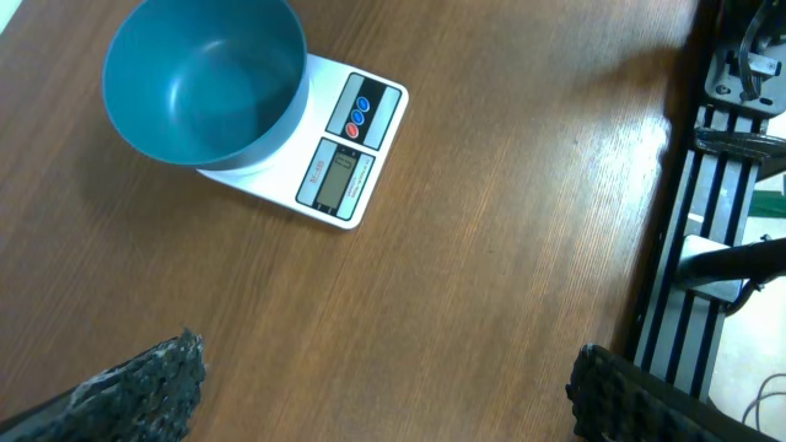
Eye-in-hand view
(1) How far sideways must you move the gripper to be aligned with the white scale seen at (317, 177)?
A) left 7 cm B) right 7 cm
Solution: A) left 7 cm
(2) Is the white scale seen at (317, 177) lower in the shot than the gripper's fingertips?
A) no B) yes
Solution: A) no
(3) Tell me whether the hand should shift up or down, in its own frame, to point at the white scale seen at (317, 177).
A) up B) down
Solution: B) down
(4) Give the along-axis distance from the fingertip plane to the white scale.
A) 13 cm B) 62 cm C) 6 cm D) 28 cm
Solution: D) 28 cm
